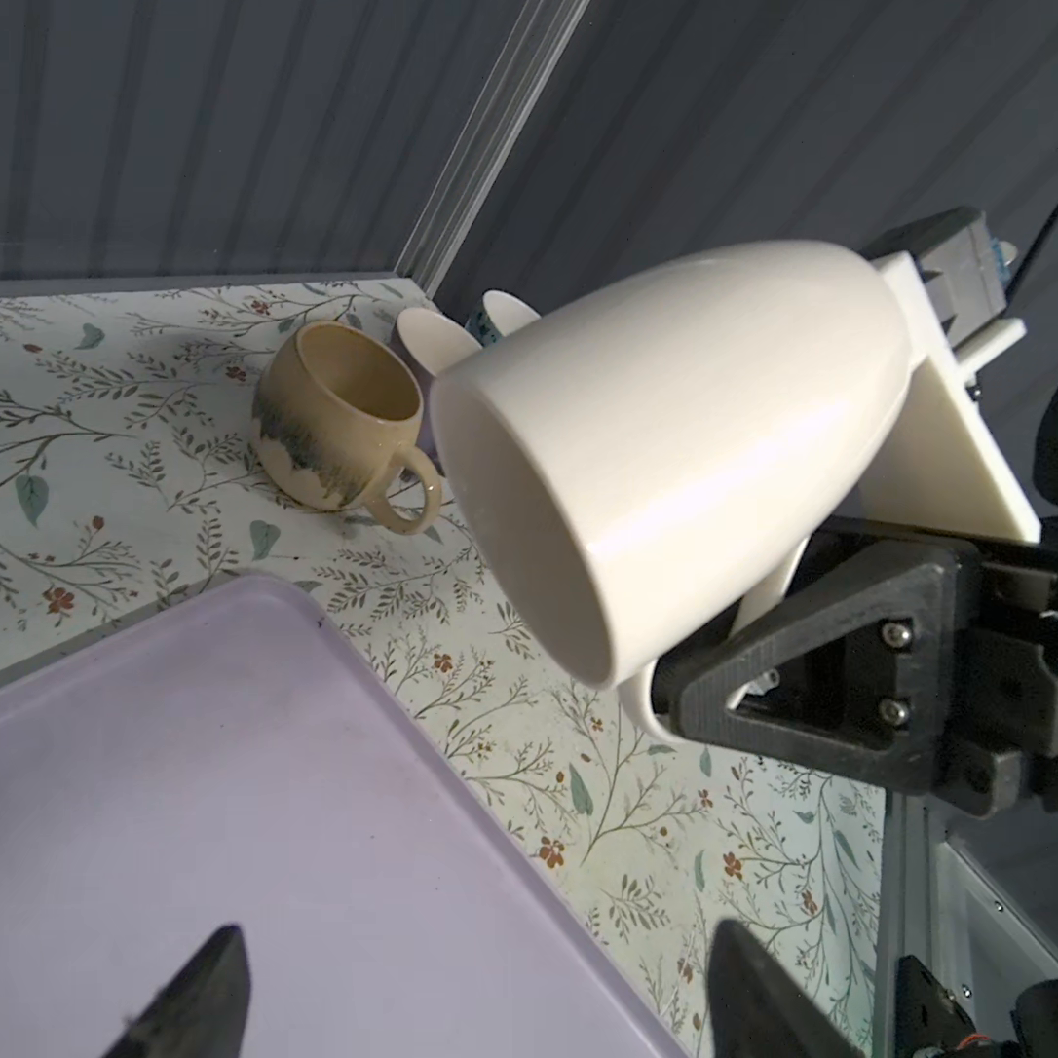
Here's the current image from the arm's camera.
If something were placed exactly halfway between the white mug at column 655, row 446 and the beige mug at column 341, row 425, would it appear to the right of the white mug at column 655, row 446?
no

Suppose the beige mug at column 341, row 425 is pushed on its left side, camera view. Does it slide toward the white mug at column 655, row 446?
yes

